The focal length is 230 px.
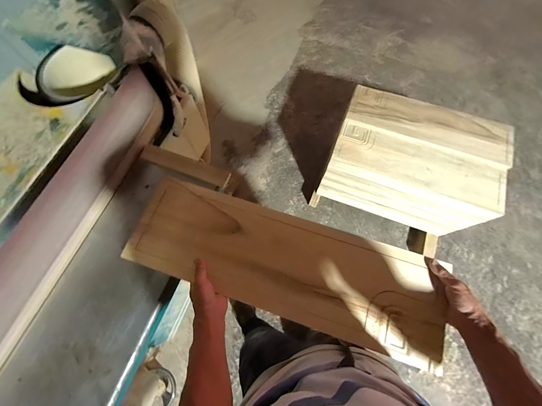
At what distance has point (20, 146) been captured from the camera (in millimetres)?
449

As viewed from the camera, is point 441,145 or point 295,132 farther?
point 295,132

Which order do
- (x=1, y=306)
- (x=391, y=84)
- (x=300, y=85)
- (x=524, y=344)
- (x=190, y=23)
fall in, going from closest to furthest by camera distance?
(x=1, y=306) → (x=524, y=344) → (x=391, y=84) → (x=300, y=85) → (x=190, y=23)

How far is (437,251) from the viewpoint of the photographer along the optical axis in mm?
1299

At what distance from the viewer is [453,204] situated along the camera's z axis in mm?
951

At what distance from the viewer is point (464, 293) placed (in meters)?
0.439

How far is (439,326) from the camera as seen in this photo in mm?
461

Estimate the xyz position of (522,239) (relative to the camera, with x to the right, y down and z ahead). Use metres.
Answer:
(1.379, 0.200, 1.263)

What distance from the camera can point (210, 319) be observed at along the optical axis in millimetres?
433

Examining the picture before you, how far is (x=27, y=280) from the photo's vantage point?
0.526 metres

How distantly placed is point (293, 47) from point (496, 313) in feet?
6.995

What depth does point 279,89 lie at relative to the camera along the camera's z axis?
5.747ft

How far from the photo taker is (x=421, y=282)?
49.0 centimetres

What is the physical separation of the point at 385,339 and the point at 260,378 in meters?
0.264

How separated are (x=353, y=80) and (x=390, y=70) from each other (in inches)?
9.87

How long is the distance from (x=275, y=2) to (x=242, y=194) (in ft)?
5.544

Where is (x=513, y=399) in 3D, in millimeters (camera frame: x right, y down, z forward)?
(379, 309, 362)

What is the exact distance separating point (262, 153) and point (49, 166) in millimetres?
1227

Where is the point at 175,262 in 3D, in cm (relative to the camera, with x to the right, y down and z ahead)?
(-21.3, 13.4, 51.4)

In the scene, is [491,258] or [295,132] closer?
[491,258]

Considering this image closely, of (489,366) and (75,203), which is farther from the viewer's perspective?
(75,203)

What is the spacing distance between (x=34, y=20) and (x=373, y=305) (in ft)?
3.115

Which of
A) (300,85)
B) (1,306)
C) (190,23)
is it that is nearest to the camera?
(1,306)
